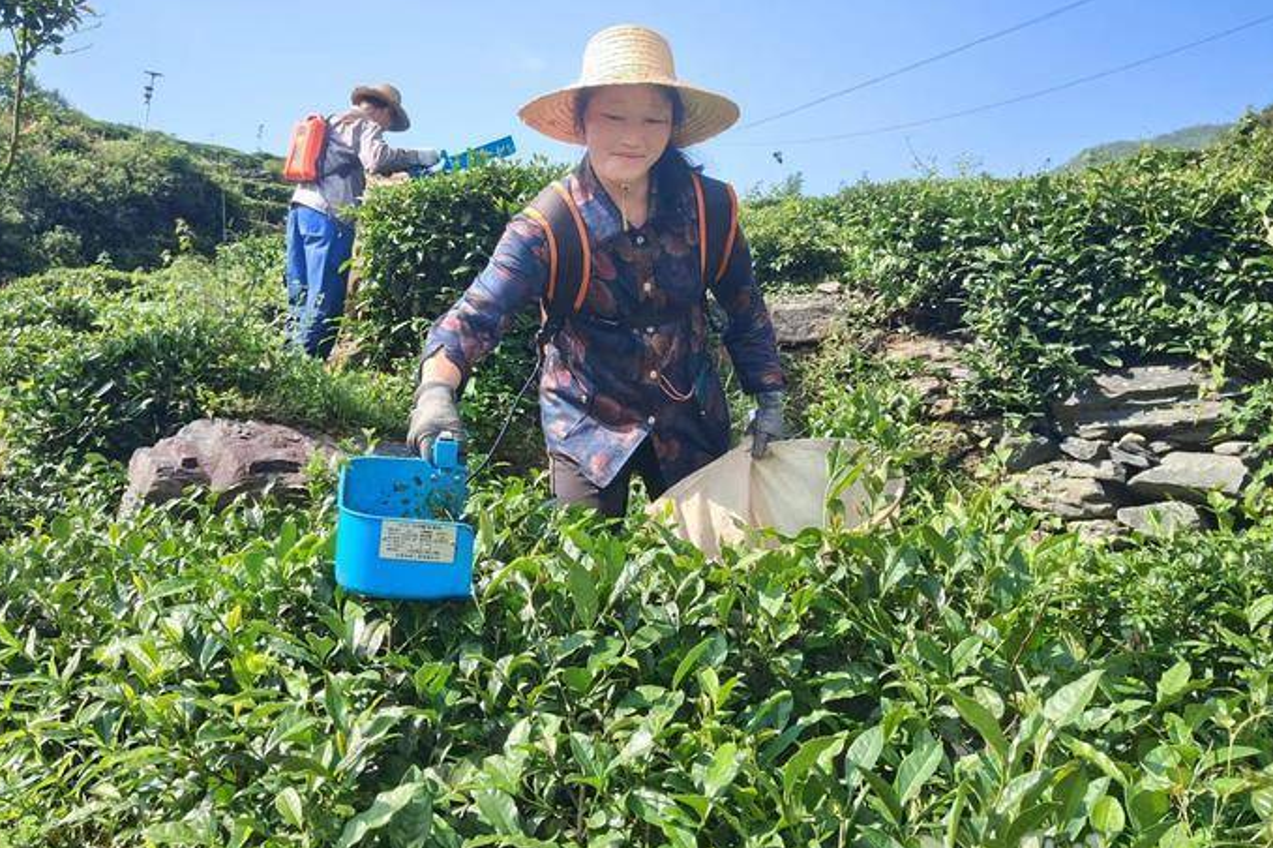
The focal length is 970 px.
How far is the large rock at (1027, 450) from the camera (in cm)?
469.5
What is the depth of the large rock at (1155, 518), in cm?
408.2
